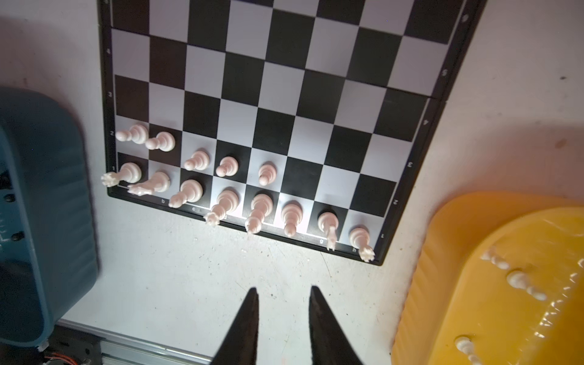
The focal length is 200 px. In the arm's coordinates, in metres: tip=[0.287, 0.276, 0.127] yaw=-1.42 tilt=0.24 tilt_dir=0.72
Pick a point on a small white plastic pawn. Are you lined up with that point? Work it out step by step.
Small white plastic pawn: pixel (197, 162)
Going straight down, the gripper lands at: (290, 226)
Gap right in the image ≈ -0.081 m
Gap up in the image ≈ 0.042 m
Image right, in the arm's axes = (cos(yaw), sin(yaw)) = (cos(-1.42), sin(-1.42)) = (0.150, -0.989)
Image up, in the arm's axes = (-sin(yaw), cos(yaw)) = (0.989, 0.150)
Move = gap right × image right + gap up × image up = -0.081 × (0.150, -0.989) + 0.042 × (0.989, 0.150) = (0.029, 0.086) m
New position = tip + move = (0.287, 0.276) + (0.029, 0.086) = (0.316, 0.362) m
Length of the move = √(0.029² + 0.086²) = 0.091 m
Lined up (within 0.02 m)? 0.091 ≥ 0.02, so no
